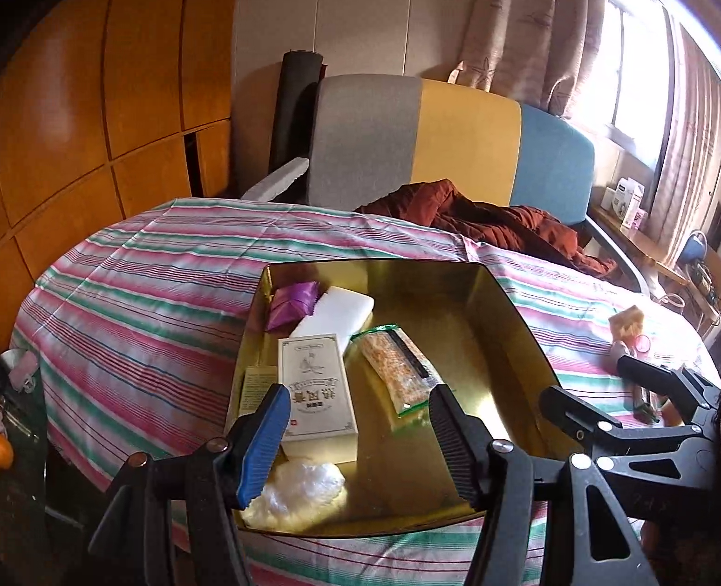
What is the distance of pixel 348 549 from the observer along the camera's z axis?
0.144m

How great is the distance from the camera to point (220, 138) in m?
1.071

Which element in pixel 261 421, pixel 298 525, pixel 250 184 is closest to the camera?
pixel 261 421

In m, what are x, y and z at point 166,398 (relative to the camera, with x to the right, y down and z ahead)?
(-0.196, 0.103, 0.226)

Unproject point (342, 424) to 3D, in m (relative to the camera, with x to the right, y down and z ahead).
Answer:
(-0.012, 0.086, 0.173)

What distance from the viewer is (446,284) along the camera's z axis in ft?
1.197

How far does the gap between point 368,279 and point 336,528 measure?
0.897ft

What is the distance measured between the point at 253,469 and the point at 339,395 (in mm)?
124

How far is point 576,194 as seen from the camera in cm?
85.5

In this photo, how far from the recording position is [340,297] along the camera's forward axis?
329 mm

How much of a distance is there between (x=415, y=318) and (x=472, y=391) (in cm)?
11.4

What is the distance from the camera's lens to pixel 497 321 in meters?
0.313

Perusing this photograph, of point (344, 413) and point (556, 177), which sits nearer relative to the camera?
point (344, 413)

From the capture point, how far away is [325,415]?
178 mm

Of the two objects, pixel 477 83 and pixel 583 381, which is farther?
pixel 477 83

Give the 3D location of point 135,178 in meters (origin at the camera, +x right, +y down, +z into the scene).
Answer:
(-0.736, -0.397, 0.675)

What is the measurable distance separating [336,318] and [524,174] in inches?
38.21

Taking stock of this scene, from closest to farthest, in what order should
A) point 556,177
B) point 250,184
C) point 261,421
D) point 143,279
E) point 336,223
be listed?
point 261,421, point 143,279, point 336,223, point 556,177, point 250,184

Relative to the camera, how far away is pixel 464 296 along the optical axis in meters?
0.371

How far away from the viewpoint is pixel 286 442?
163mm

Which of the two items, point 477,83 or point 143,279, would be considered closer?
point 143,279

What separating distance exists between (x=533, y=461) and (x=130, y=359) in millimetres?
382

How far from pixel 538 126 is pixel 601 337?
0.876 meters
